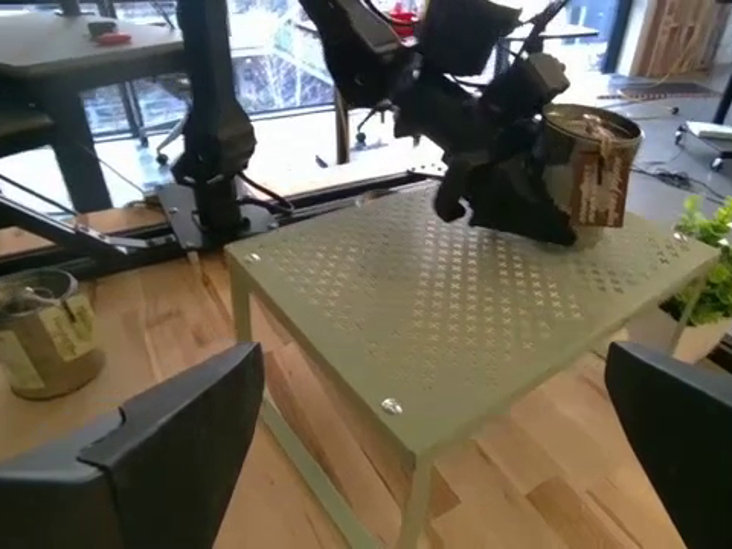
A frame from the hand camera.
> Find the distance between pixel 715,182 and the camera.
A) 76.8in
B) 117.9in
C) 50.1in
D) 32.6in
B) 117.9in
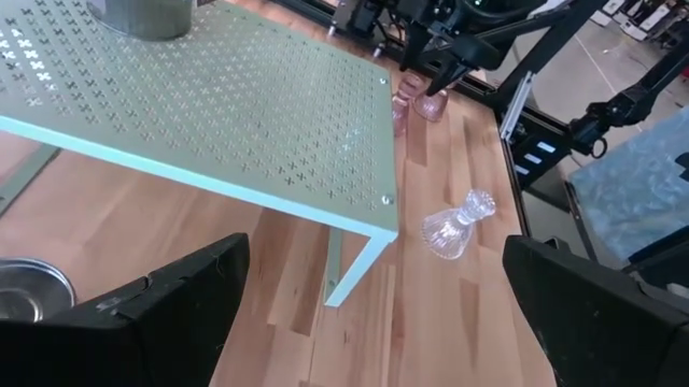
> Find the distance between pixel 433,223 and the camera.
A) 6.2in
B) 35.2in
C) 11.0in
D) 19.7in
D) 19.7in
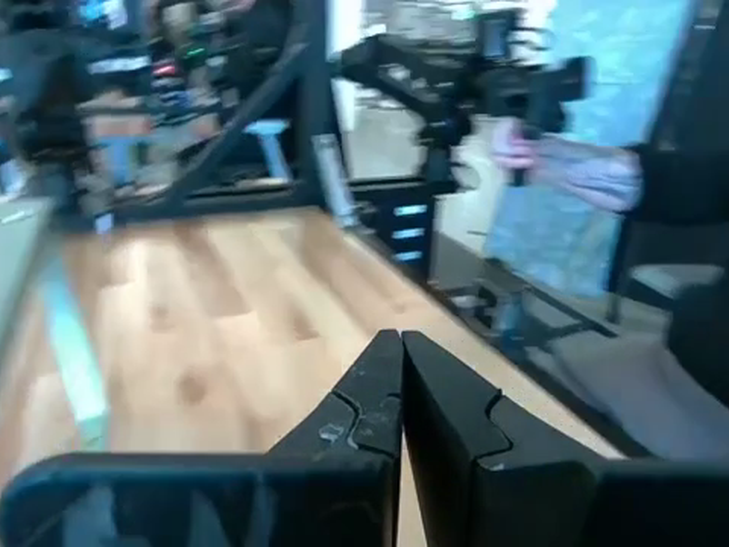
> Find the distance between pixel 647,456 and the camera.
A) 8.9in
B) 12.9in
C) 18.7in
B) 12.9in
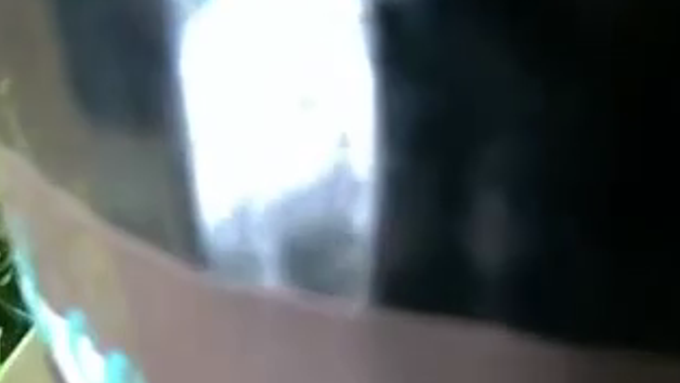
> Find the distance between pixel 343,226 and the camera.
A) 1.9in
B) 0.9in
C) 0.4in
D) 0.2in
A) 1.9in
